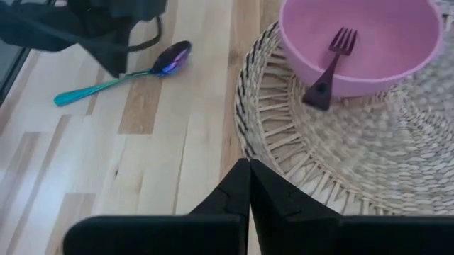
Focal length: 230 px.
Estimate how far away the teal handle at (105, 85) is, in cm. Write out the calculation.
True size: about 13.1 cm
Opposite edges: (55, 102), (145, 72)
Apparent size = sqrt((145 - 55)^2 + (102 - 72)^2) = 95 px
Distance from the camera = focal length * true size / apparent size = 230 * 13.1 / 95 = 31.7 cm
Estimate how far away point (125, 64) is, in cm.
31.1
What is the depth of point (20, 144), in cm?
29.8
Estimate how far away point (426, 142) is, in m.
0.243
